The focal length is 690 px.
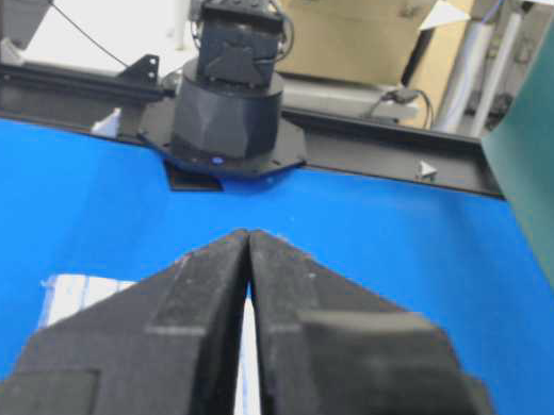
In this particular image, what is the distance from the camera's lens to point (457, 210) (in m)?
0.781

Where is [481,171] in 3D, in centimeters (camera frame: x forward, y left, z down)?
(92.7, -27.0, -4.7)

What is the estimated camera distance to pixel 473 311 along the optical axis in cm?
62.1

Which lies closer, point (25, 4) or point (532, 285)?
point (532, 285)

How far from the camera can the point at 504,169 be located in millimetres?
761

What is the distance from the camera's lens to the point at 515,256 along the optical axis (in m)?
0.716

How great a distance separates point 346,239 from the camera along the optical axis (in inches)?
26.92

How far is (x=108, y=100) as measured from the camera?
92.6 centimetres

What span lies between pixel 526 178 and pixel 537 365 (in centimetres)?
21.2

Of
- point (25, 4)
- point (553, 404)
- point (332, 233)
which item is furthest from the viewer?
point (25, 4)

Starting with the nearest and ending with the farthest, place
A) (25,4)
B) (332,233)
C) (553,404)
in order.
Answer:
1. (553,404)
2. (332,233)
3. (25,4)

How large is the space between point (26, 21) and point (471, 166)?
232.4 centimetres

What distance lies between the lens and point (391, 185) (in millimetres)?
803

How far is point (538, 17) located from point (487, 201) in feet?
7.016

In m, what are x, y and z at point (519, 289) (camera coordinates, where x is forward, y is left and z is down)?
(0.664, -0.230, 0.079)

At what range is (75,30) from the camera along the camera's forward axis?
3.764ft

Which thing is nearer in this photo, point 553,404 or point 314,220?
point 553,404

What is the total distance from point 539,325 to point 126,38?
0.813 m

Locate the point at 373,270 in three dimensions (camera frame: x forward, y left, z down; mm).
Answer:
(646, -90, 59)

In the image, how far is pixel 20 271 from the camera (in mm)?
545

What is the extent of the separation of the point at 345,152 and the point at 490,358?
401mm

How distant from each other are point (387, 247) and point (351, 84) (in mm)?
574
